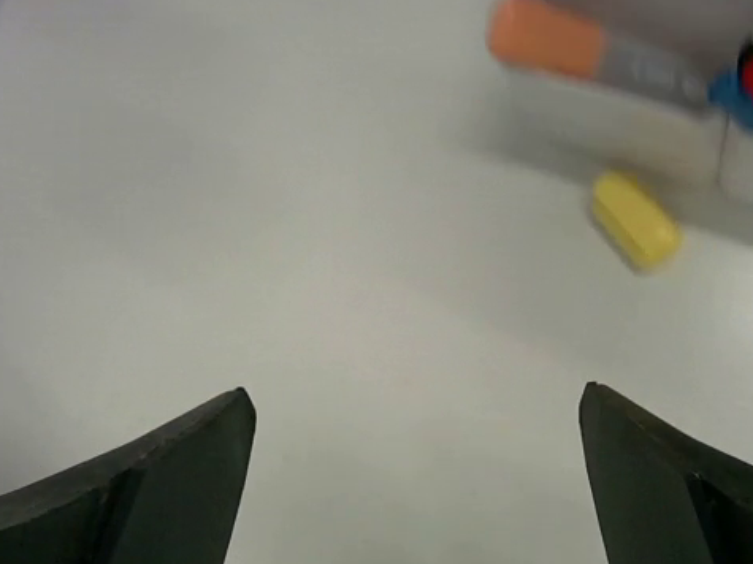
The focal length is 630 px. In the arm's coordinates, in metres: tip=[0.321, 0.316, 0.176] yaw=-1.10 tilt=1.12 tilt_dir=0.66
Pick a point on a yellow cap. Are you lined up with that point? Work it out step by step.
Yellow cap: at (644, 232)
Spot straight below the gripper: (549, 424)
Error right in the picture ≈ 0.048 m
Error up in the picture ≈ 0.080 m
Picture right, in the arm's axes = (cos(yaw), sin(yaw)) = (cos(-1.10), sin(-1.10)) = (0.454, -0.891)
Picture up, in the arm's axes = (-sin(yaw), cos(yaw)) = (0.891, 0.454)
Move = error right × picture right + error up × picture up = 0.048 × (0.454, -0.891) + 0.080 × (0.891, 0.454) = (0.093, -0.006) m
Target = tip + move = (0.321, 0.316) + (0.093, -0.006) = (0.414, 0.310) m
Distance to move = √(0.093² + (-0.006)²) = 0.093 m
Lined up (within 0.02 m)? 0.093 ≥ 0.02, so no
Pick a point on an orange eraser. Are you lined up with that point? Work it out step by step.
Orange eraser: at (535, 37)
Spot straight below the gripper: (549, 424)
Error right in the picture ≈ 0.018 m (measured in the arm's xy plane; from this camera angle, the point appears left of the landing spot)
Error up in the picture ≈ 0.140 m
Picture right, in the arm's axes = (cos(yaw), sin(yaw)) = (cos(-1.10), sin(-1.10)) = (0.454, -0.891)
Picture up, in the arm's axes = (-sin(yaw), cos(yaw)) = (0.891, 0.454)
Move = error right × picture right + error up × picture up = 0.018 × (0.454, -0.891) + 0.140 × (0.891, 0.454) = (0.133, 0.048) m
Target = tip + move = (0.321, 0.316) + (0.133, 0.048) = (0.454, 0.364) m
Distance to move = √(0.133² + 0.048²) = 0.141 m
Lined up (within 0.02 m)? 0.141 ≥ 0.02, so no
